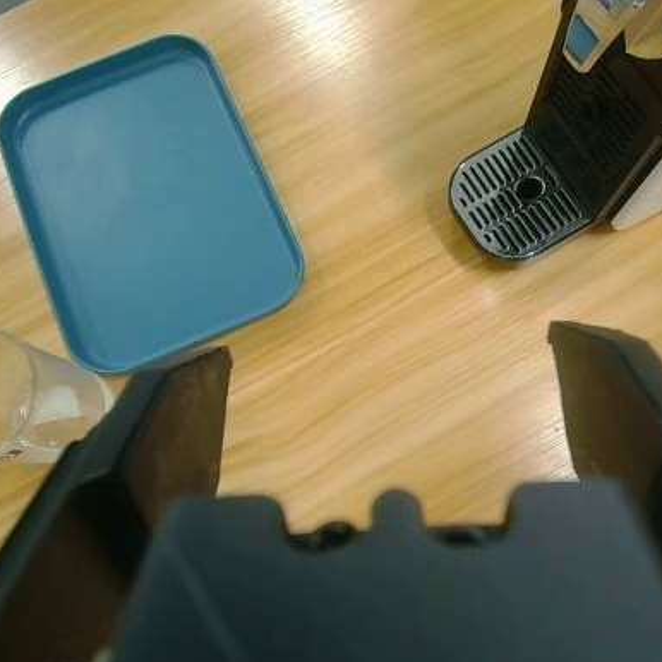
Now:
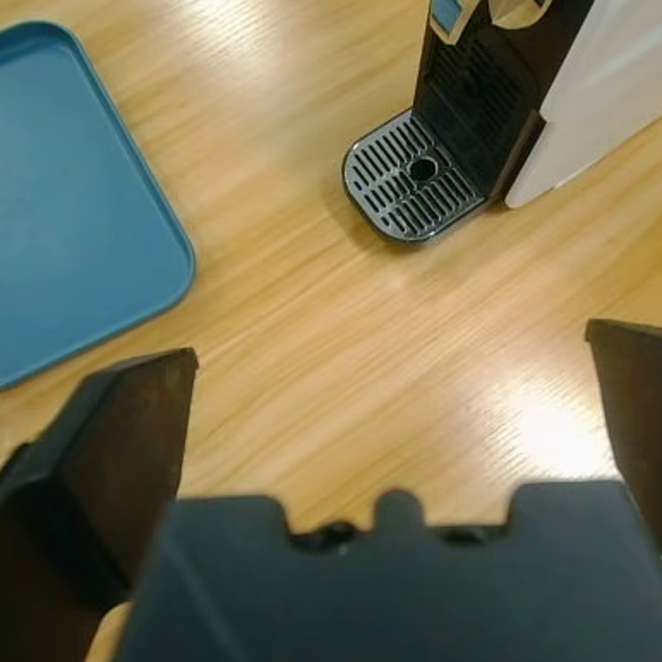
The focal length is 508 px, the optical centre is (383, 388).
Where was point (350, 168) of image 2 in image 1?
[457, 185]
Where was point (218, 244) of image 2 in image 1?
[325, 252]
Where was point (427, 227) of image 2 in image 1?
[530, 245]
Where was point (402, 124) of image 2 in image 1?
[511, 143]
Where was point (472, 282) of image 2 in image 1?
[569, 302]
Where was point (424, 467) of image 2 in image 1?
[507, 483]
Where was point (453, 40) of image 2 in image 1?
[585, 69]
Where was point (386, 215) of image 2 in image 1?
[489, 232]
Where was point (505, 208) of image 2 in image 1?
[610, 230]
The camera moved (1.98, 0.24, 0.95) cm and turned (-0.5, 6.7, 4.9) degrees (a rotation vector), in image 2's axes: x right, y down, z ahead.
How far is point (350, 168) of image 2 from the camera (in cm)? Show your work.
Same point in image 1: (457, 185)
Lens distortion: small
Corrected for the turn = (457, 185) rotated by (0.5, -6.7, -4.9) degrees = (380, 178)
Parallax in x = 380 − 350 = 30 px
Pixels from centre = 380 − 383 = -3 px
Depth = (focal length × move right − pixels from centre × move ahead) ÷ parallax = (508 × 1.98 − (-3) × 0.95) ÷ 30 = (1005.84 − (-2.85)) ÷ 30 = 1008.69 ÷ 30 = 33.6 cm
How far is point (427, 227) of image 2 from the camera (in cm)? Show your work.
Same point in image 1: (530, 245)
Lens distortion: small
Corrected for the turn = (530, 245) rotated by (0.5, -6.7, -4.9) degrees = (455, 235)
Parallax in x = 455 − 427 = 28 px
Pixels from centre = 455 − 383 = 72 px
Depth = (focal length × move right − pixels from centre × move ahead) ÷ parallax = (508 × 1.98 − 72 × 0.95) ÷ 28 = (1005.84 − 68.4) ÷ 28 = 937.44 ÷ 28 = 33.5 cm
